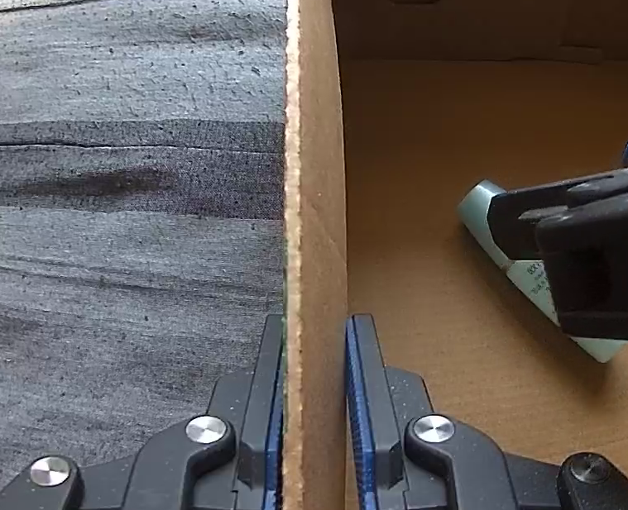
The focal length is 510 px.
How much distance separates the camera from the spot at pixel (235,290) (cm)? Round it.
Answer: Depth: 20 centimeters.
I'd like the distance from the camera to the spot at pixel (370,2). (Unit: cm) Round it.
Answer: 22 centimeters from the camera.
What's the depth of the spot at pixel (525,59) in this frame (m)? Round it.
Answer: About 0.25 meters.
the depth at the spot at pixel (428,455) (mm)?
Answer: Approximately 79 millimeters.
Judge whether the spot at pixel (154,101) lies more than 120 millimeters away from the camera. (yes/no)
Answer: yes
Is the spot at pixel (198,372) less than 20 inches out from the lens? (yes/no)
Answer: yes
